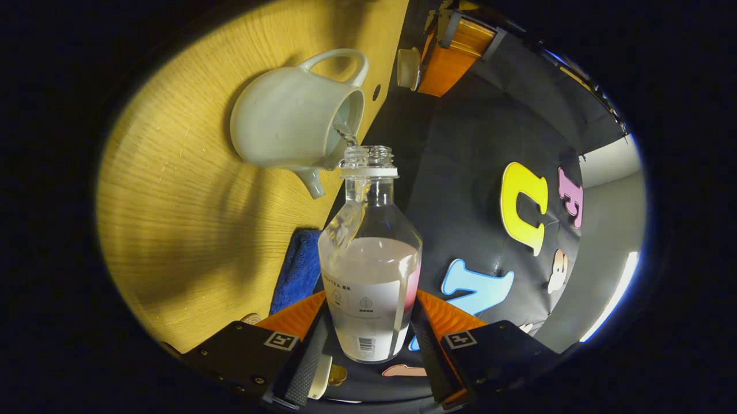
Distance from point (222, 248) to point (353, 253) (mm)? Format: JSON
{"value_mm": 131}
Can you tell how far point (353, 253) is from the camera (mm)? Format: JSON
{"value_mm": 81}
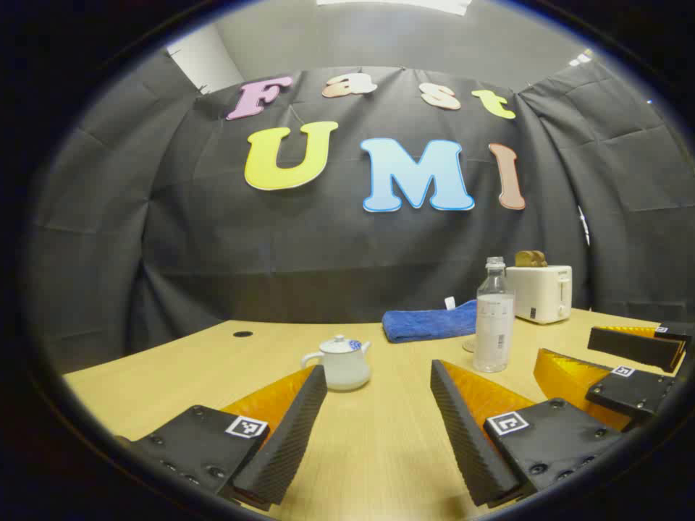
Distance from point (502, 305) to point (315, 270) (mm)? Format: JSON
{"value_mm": 559}
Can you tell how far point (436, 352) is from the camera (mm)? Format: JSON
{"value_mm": 425}
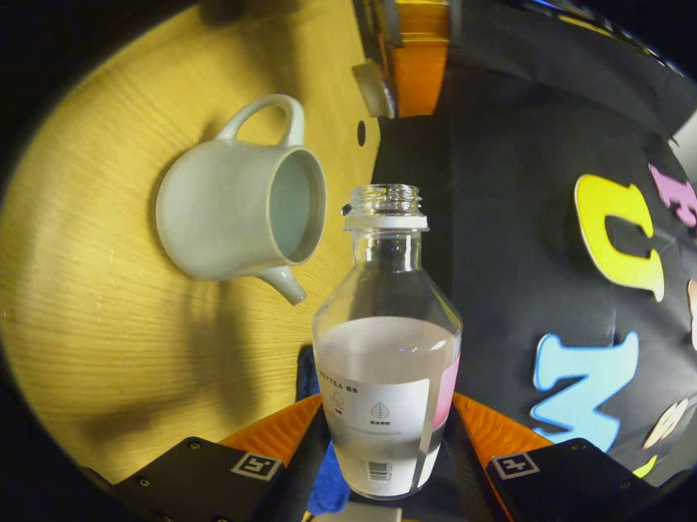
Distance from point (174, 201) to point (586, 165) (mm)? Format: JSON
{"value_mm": 763}
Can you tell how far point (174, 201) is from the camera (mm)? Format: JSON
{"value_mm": 97}
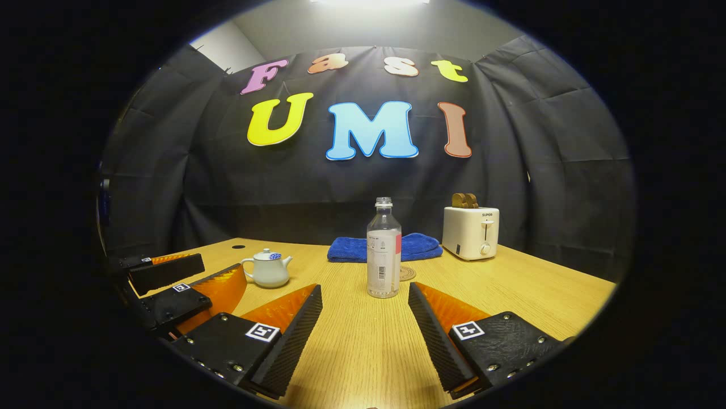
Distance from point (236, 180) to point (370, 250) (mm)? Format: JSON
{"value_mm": 726}
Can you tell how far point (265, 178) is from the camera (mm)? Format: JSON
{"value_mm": 658}
